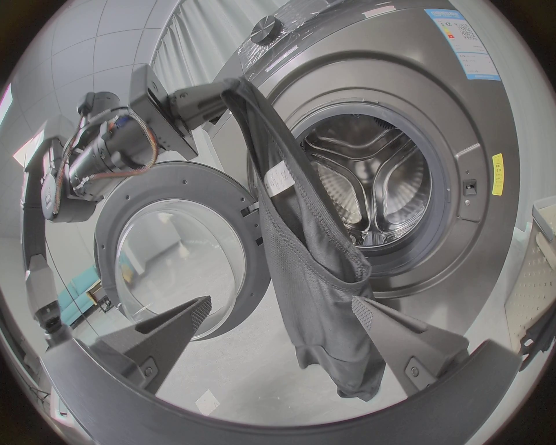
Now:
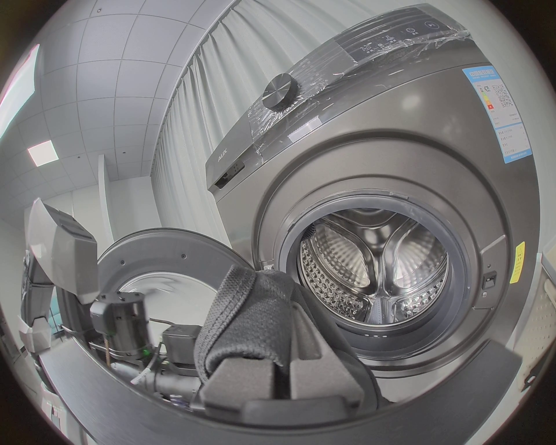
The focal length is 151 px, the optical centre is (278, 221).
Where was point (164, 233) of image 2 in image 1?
[165, 165]
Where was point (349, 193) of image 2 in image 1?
[329, 104]
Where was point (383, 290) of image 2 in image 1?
[374, 226]
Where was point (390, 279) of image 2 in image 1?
[380, 213]
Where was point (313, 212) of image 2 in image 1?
[299, 125]
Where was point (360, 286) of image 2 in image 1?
[352, 223]
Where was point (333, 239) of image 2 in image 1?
[325, 174]
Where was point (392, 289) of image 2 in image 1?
[383, 224]
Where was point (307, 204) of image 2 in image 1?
[294, 120]
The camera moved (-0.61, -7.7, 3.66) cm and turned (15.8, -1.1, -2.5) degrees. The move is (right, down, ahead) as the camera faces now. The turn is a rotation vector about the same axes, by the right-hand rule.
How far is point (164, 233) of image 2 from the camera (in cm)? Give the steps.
In image 1: (165, 165)
Lens distortion: too large to triangulate
Estimated depth ~ 24.8 cm
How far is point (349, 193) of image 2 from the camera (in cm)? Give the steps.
In image 1: (329, 104)
Lens distortion: too large to triangulate
Estimated depth ~ 17.9 cm
